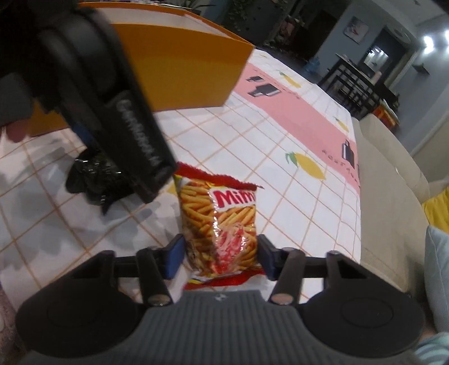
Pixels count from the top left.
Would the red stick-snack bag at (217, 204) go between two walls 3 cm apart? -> no
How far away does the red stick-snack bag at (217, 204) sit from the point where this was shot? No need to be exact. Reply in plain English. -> The range from the camera to the red stick-snack bag at (217, 204) is 11 cm.
